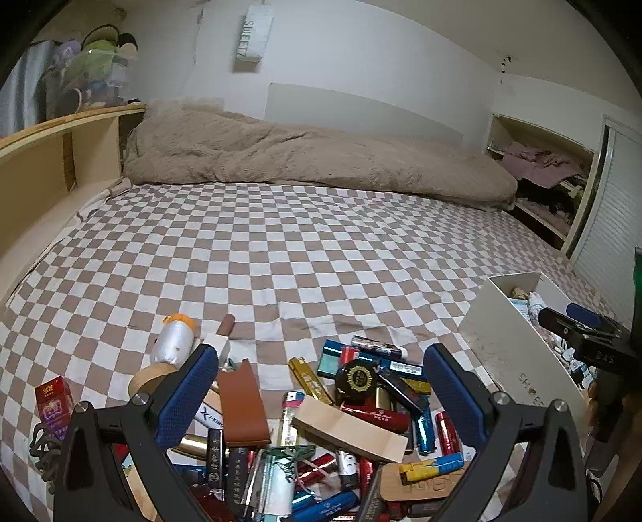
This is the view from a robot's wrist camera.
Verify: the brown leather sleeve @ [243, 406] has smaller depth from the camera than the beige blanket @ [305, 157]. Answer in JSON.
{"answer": true}
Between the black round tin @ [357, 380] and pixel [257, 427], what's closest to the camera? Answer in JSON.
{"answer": "pixel [257, 427]"}
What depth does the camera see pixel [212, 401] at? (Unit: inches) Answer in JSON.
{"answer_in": 8.8}
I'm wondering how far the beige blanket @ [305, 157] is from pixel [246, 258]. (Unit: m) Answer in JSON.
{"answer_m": 0.566}
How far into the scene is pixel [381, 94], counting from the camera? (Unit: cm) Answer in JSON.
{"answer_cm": 95.3}
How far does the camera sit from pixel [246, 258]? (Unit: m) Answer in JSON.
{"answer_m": 0.464}
